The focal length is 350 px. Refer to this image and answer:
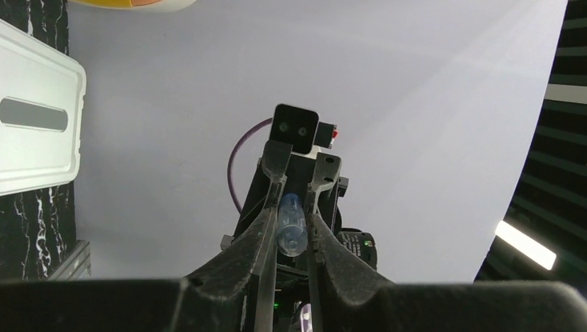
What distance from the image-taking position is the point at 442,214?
2.691ft

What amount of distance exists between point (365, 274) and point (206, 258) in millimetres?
764

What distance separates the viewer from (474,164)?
0.792 m

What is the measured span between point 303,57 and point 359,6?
0.143 metres

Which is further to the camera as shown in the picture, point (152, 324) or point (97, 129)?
point (97, 129)

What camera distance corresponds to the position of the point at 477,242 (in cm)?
85.5

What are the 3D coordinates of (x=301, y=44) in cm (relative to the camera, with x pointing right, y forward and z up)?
(1.7, 67.9, 23.7)

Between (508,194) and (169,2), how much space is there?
2.719 ft

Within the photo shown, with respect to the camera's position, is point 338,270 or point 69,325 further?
point 338,270

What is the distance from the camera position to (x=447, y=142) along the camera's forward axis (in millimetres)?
769

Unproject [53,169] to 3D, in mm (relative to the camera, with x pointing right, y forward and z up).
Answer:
(-391, 560, -5)

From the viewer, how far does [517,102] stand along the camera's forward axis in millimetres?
762

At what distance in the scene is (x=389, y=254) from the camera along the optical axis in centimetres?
83.2

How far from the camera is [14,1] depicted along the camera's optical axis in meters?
0.454

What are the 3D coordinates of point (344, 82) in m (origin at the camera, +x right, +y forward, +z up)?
(0.104, 0.708, 0.171)

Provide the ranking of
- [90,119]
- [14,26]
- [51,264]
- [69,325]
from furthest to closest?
1. [90,119]
2. [51,264]
3. [14,26]
4. [69,325]

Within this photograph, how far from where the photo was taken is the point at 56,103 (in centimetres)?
54.7

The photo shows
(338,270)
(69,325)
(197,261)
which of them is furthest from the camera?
(197,261)

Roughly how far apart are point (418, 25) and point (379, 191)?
35.6 centimetres

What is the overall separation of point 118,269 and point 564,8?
1111 millimetres

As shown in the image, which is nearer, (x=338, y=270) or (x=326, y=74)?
(x=338, y=270)

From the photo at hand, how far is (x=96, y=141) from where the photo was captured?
26.74 inches

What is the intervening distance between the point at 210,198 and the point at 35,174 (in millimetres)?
317
